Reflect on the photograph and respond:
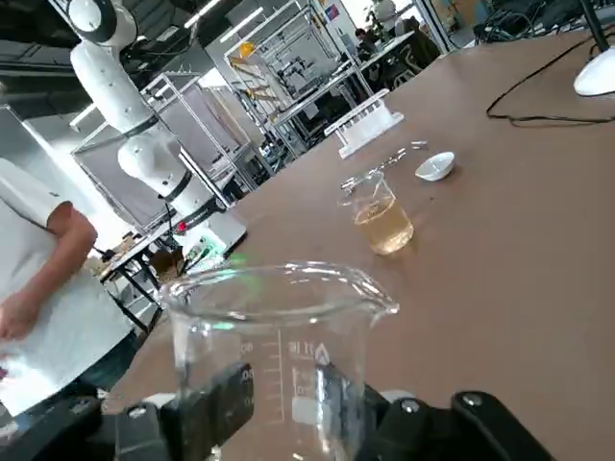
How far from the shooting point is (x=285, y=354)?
0.401ft

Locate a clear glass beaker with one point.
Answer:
(280, 356)

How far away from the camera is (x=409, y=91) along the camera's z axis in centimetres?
134.8

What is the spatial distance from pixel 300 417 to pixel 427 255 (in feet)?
1.264

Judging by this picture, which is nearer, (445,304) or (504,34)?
(445,304)

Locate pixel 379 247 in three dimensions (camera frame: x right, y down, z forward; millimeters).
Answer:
(101, 22, 536)

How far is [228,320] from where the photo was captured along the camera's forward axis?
0.393 feet

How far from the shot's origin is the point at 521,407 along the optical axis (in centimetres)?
26.0

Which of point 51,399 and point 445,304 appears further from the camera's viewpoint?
point 51,399

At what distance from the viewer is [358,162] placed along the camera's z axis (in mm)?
1012

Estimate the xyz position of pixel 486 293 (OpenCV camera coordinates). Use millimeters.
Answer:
(175, 60, 364)

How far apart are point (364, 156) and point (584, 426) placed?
0.867 meters

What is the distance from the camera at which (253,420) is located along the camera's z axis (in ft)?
0.407

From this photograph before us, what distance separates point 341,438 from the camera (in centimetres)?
12.8

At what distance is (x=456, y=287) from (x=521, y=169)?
8.74 inches

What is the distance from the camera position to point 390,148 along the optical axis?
943 mm

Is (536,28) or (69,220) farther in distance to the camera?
(69,220)

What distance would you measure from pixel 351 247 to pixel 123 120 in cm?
71.9
